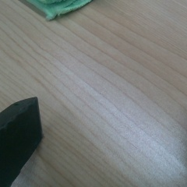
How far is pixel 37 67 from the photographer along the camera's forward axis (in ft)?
0.396

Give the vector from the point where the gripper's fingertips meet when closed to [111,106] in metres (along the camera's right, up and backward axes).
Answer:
(-0.008, -0.001, 0.007)

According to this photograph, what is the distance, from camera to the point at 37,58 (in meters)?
0.124

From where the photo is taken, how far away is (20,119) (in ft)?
0.230

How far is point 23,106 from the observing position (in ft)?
0.244

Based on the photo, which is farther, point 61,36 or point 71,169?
point 61,36

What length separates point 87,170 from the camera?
0.090 metres

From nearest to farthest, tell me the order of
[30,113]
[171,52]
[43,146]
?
[30,113] < [43,146] < [171,52]

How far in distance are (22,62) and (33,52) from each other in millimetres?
11

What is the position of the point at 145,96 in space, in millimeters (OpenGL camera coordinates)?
(33, -2, -105)

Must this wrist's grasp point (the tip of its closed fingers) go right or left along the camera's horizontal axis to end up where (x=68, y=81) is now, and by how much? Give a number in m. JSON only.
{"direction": "left", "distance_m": 0.036}

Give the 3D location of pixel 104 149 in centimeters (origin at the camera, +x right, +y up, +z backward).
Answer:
(0.6, -3.1, -9.3)

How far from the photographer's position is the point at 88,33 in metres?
0.131

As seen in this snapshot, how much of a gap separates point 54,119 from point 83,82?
1.17 inches

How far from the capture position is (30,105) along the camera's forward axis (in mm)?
77

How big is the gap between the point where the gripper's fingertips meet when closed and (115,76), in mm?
19

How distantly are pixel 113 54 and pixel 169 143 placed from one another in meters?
0.069

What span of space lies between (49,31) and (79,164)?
3.93 inches

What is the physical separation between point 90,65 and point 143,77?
0.038 m

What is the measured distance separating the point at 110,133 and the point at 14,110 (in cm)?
5.2

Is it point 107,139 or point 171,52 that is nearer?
point 107,139

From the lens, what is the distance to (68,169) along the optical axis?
9.1 cm

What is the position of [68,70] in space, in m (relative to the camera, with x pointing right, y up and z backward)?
(-0.016, 0.016, -0.118)

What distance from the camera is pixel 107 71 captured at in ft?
0.377

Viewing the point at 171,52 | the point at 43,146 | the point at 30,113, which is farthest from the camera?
the point at 171,52

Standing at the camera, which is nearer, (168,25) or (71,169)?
(71,169)

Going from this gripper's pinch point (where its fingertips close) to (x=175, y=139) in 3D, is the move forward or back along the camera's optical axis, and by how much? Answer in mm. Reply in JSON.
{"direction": "back", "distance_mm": 19}
